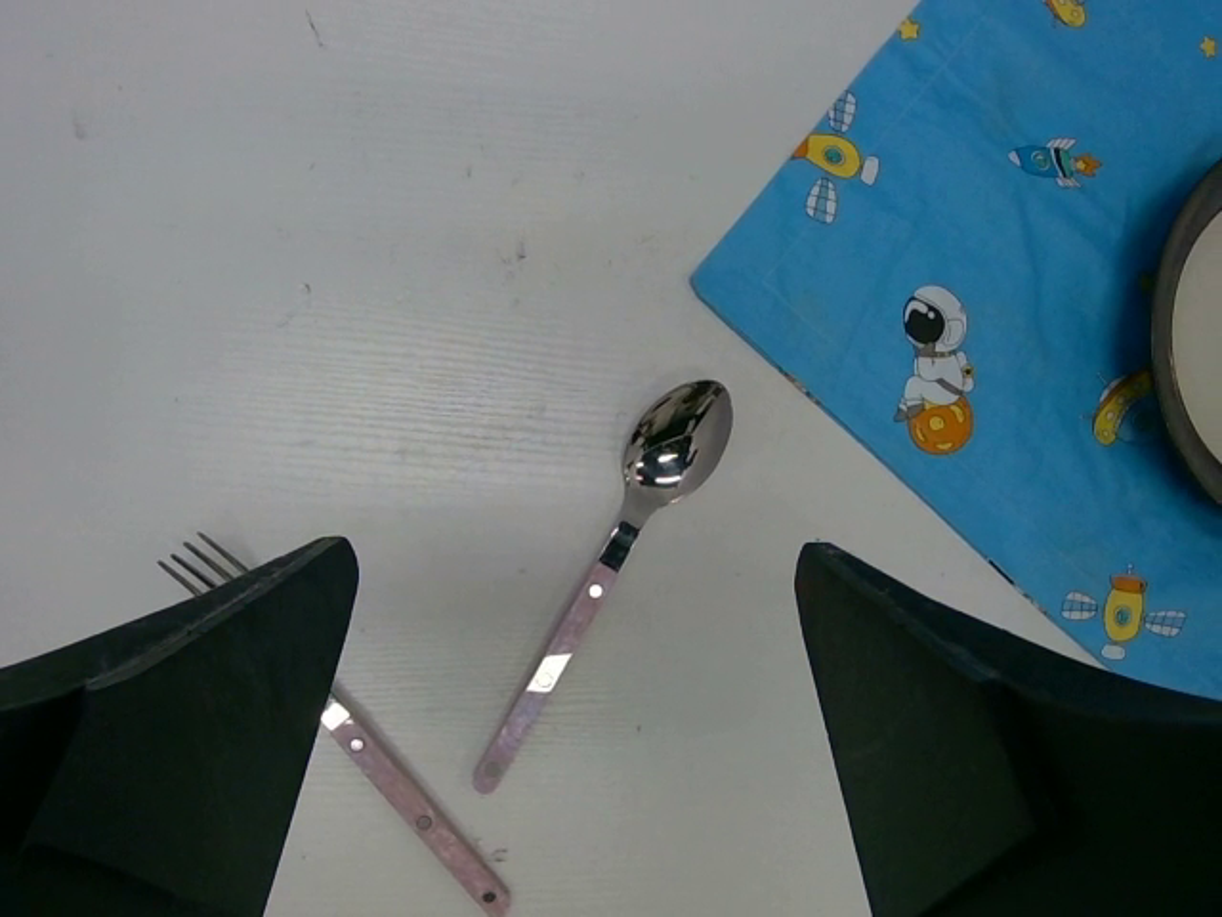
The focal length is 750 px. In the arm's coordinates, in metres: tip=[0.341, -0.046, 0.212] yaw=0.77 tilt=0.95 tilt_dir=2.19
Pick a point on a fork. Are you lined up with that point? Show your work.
Fork: at (346, 725)
Spot straight below the gripper: (507, 532)
Gap right in the picture ≈ -0.069 m
Gap up in the picture ≈ -0.084 m
Picture right, in the arm's axes = (cos(yaw), sin(yaw)) = (cos(0.77), sin(0.77)) = (0.718, 0.696)
Picture up, in the arm's axes = (-sin(yaw), cos(yaw)) = (-0.696, 0.718)
Move = gap right · picture right + gap up · picture up = -0.069 · (0.718, 0.696) + (-0.084) · (-0.696, 0.718) = (0.009, -0.108) m
New position = tip + move = (0.341, -0.046) + (0.009, -0.108) = (0.350, -0.154) m
Distance to move = √(0.009² + (-0.108)²) = 0.108 m
Lined up (within 0.02 m)? 0.108 ≥ 0.02, so no
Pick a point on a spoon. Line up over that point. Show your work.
Spoon: at (673, 453)
Spot straight below the gripper: (507, 532)
Gap right in the picture ≈ 0.072 m
Gap up in the picture ≈ 0.035 m
Picture right, in the arm's axes = (cos(yaw), sin(yaw)) = (cos(0.77), sin(0.77)) = (0.718, 0.696)
Picture up, in the arm's axes = (-sin(yaw), cos(yaw)) = (-0.696, 0.718)
Move = gap right · picture right + gap up · picture up = 0.072 · (0.718, 0.696) + 0.035 · (-0.696, 0.718) = (0.027, 0.075) m
New position = tip + move = (0.341, -0.046) + (0.027, 0.075) = (0.368, 0.029) m
Distance to move = √(0.027² + 0.075²) = 0.080 m
Lined up already (within 0.02 m)? 0.080 ≥ 0.02, so no
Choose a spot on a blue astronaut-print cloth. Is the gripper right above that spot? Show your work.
Blue astronaut-print cloth: at (944, 262)
Spot straight below the gripper: (507, 532)
Gap right in the picture ≈ 0.219 m
Gap up in the picture ≈ 0.136 m
Picture right, in the arm's axes = (cos(yaw), sin(yaw)) = (cos(0.77), sin(0.77)) = (0.718, 0.696)
Picture up, in the arm's axes = (-sin(yaw), cos(yaw)) = (-0.696, 0.718)
Move = gap right · picture right + gap up · picture up = 0.219 · (0.718, 0.696) + 0.136 · (-0.696, 0.718) = (0.063, 0.250) m
New position = tip + move = (0.341, -0.046) + (0.063, 0.250) = (0.404, 0.204) m
Distance to move = √(0.063² + 0.250²) = 0.258 m
Lined up (within 0.02 m)? 0.258 ≥ 0.02, so no
